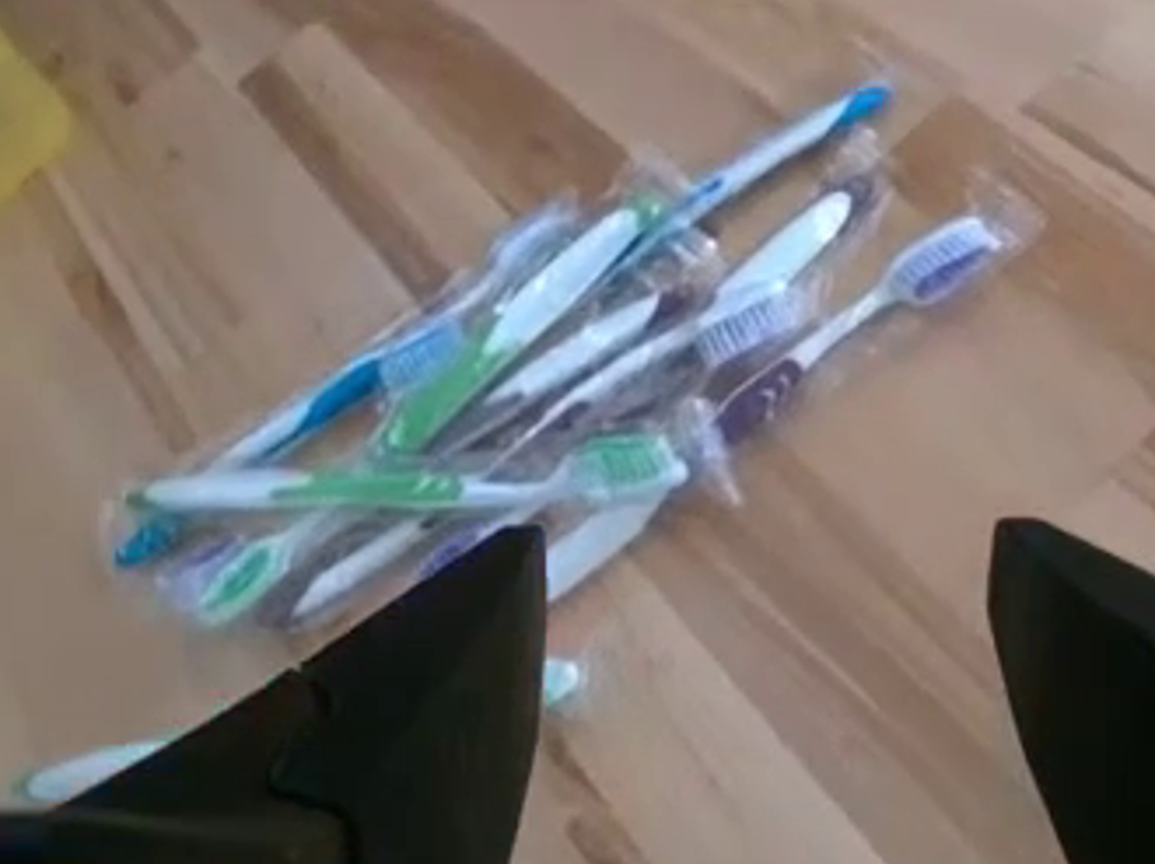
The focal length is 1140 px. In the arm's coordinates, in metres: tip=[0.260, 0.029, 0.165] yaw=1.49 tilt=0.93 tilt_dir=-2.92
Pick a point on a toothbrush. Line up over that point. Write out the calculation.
Toothbrush: at (404, 355)
Where the gripper would land: (1026, 807)
Gap right in the image ≈ -0.170 m
Gap up in the image ≈ 0.142 m
Image right, in the arm's axes = (cos(yaw), sin(yaw)) = (cos(1.49), sin(1.49)) = (0.081, 0.997)
Image up, in the arm's axes = (-sin(yaw), cos(yaw)) = (-0.997, 0.081)
Move = gap right · image right + gap up · image up = -0.170 · (0.081, 0.997) + 0.142 · (-0.997, 0.081) = (-0.155, -0.158) m
New position = tip + move = (0.260, 0.029) + (-0.155, -0.158) = (0.105, -0.129) m
Distance to move = √((-0.155)² + (-0.158)²) = 0.221 m
Already lined up (within 0.02 m)? 0.221 ≥ 0.02, so no
